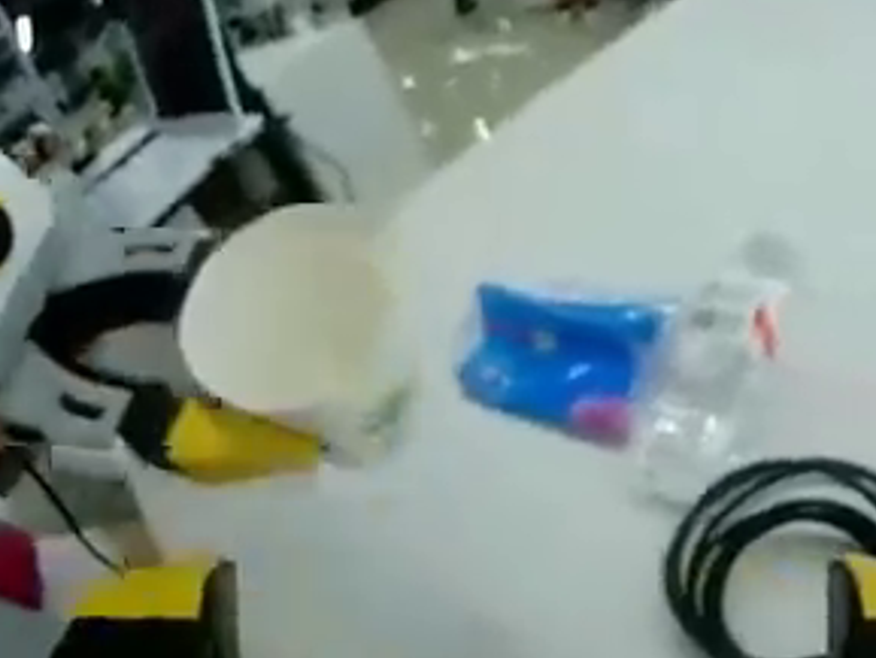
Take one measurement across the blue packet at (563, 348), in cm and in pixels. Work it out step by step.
Real span: about 7.8 cm
Opposite edges: (546, 425), (576, 295)
Span in the image = sqrt((576 - 546)^2 + (425 - 295)^2) = 133 px
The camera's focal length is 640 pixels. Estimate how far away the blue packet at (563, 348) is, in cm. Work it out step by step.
Distance = focal length * real span / span in the image = 640 * 7.8 / 133 = 37.5 cm
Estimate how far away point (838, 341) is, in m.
0.33
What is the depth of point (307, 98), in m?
1.90
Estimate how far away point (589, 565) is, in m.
0.28
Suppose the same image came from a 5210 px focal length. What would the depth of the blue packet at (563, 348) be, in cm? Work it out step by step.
Distance = focal length * real span / span in the image = 5210 * 7.8 / 133 = 305.5 cm
